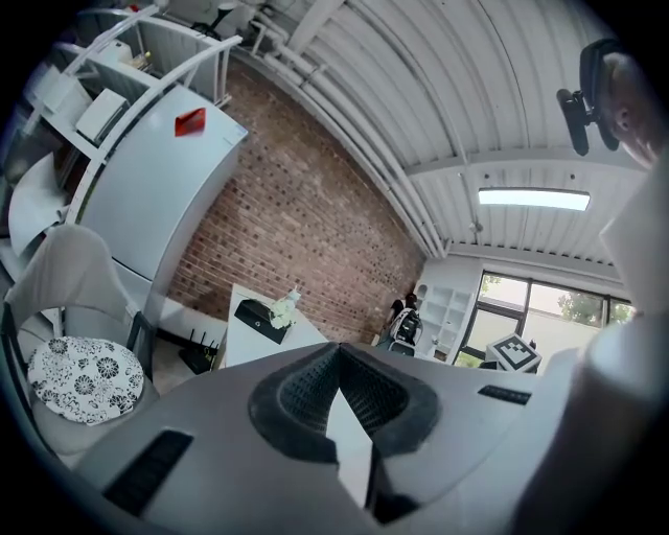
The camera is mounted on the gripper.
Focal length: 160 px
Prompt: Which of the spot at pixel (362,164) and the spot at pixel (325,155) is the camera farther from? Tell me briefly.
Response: The spot at pixel (362,164), I'd say.

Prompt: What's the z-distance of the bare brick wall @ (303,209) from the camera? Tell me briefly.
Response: The bare brick wall @ (303,209) sits about 1.47 metres away.

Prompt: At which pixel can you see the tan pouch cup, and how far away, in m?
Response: I can't spot any tan pouch cup.

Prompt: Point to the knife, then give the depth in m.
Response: The camera can't see the knife from here.

